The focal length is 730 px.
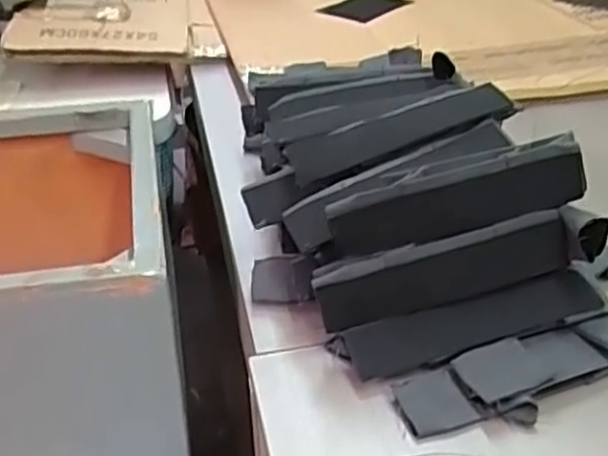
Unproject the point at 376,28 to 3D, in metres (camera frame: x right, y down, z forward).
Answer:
(0.123, -0.340, 1.232)

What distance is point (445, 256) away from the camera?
50.6 cm

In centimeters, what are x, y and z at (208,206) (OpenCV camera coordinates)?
(-19.9, -4.5, 154.6)

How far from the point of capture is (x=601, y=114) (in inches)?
34.59

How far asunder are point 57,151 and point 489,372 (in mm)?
690

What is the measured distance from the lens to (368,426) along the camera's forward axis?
18.48 inches

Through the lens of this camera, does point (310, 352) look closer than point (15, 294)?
Yes

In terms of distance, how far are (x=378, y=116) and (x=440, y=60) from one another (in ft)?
0.372

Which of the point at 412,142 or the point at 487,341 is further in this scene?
the point at 412,142

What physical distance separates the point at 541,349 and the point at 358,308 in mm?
129

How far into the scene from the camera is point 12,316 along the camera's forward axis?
623mm

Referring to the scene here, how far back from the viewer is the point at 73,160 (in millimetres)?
975

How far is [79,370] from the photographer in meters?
0.643

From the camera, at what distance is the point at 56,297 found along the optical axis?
0.624m

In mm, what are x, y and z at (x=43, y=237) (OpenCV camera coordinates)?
(-359, 12, 1030)

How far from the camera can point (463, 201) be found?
0.509 m

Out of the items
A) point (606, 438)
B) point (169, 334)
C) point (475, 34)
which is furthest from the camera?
point (475, 34)

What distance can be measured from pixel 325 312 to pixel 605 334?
0.649 ft

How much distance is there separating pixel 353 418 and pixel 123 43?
32.07 inches

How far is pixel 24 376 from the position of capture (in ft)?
2.105

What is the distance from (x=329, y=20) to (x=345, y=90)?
21.58 inches

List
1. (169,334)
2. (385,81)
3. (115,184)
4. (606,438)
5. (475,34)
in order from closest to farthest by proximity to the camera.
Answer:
1. (606,438)
2. (169,334)
3. (385,81)
4. (115,184)
5. (475,34)
